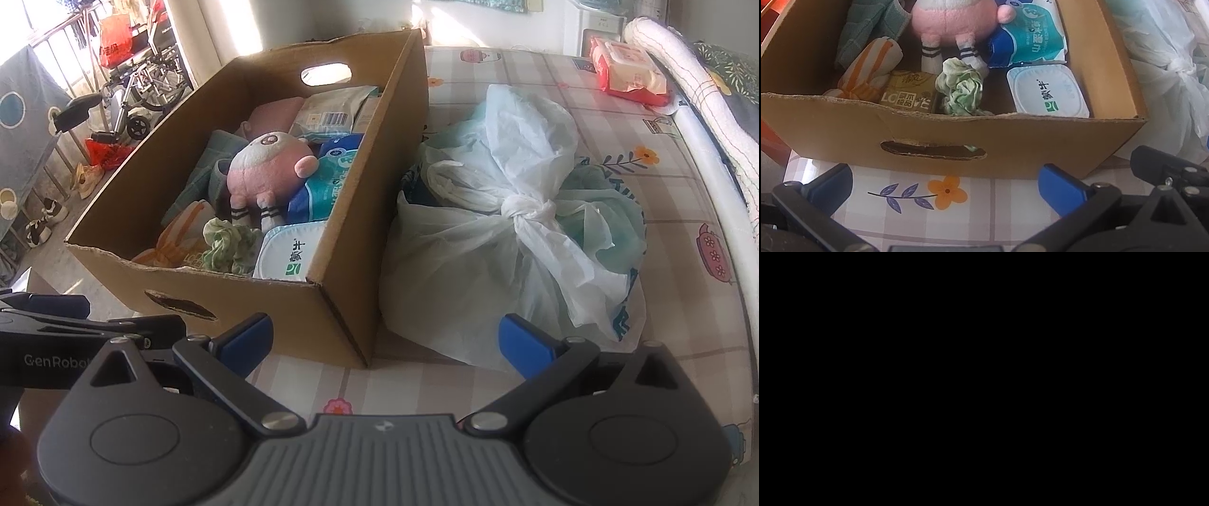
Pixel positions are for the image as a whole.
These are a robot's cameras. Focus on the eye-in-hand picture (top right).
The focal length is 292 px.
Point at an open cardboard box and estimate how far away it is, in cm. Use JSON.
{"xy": [939, 133], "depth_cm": 18.2}
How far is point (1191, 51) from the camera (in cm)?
21.5
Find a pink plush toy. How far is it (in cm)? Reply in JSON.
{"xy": [957, 16], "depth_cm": 28.0}
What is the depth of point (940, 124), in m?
0.172
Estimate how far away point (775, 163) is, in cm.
74.1
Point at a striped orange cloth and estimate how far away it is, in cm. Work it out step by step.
Pixel: (873, 67)
Edges: (853, 61), (884, 88)
Apparent size = sqrt((884 - 853)**2 + (88 - 61)**2) = 41 px
True size ~ 4.1 cm
Distance = focal length * true size / apparent size = 292 * 4.1 / 41 = 29.2 cm
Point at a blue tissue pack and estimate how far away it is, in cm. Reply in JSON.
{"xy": [1033, 32], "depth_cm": 29.1}
